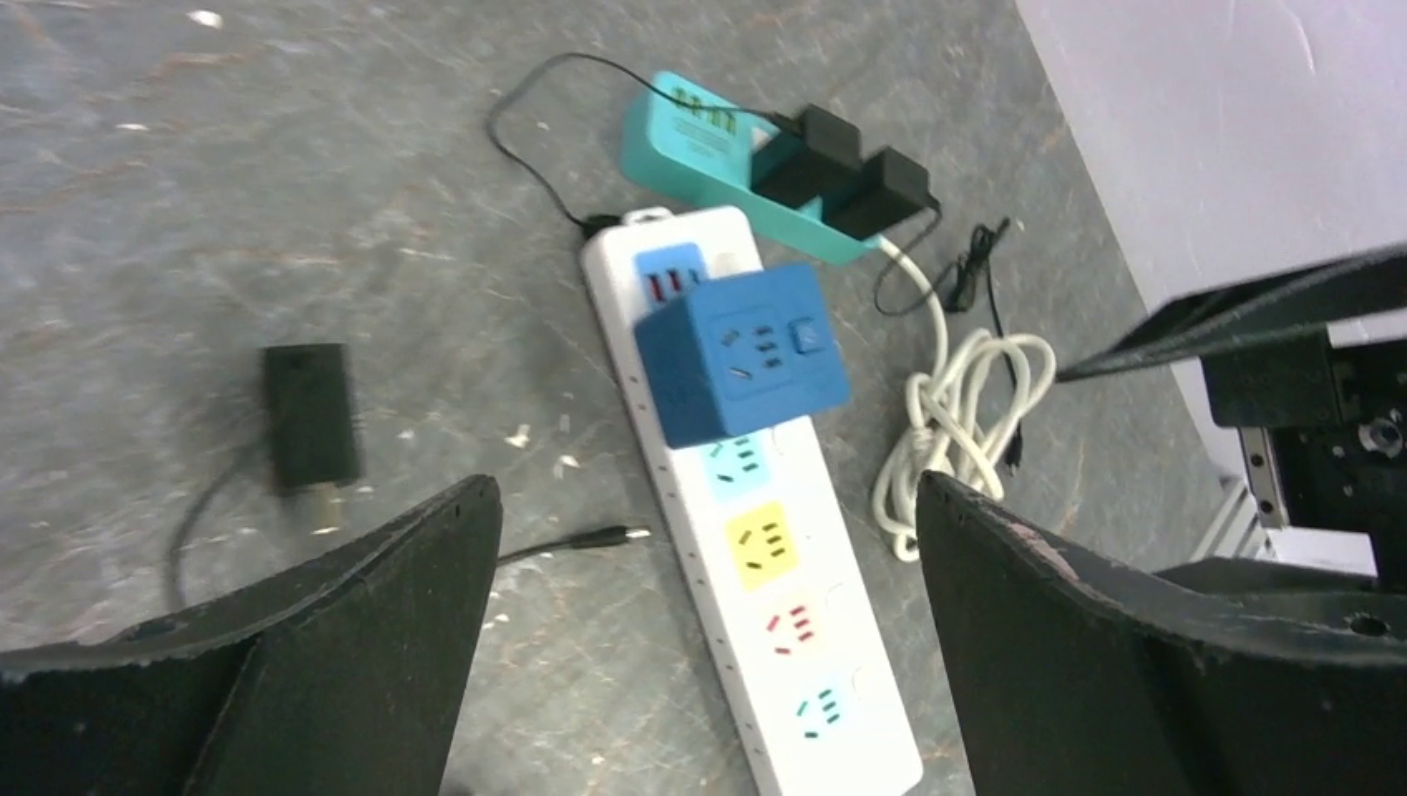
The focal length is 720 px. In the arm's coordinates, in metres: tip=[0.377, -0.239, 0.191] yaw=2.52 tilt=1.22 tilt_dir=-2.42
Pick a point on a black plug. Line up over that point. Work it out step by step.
Black plug: pixel (312, 415)
Going straight down, the gripper lands at: (481, 546)
Offset right in the picture: about -0.069 m
Offset up in the picture: about 0.039 m
Picture right, in the arm's axes = (cos(yaw), sin(yaw)) = (cos(2.52), sin(2.52)) = (-0.813, 0.582)
Picture up, in the arm's axes = (-sin(yaw), cos(yaw)) = (-0.582, -0.813)
Move = offset right * picture right + offset up * picture up = -0.069 * (-0.813, 0.582) + 0.039 * (-0.582, -0.813) = (0.033, -0.072) m
Goal = tip + move = (0.377, -0.239) + (0.033, -0.072) = (0.410, -0.311) m
Length of the move = sqrt(0.033^2 + (-0.072)^2) = 0.079 m
Lined up before the move (within 0.02 m)? 0.079 >= 0.02, so no
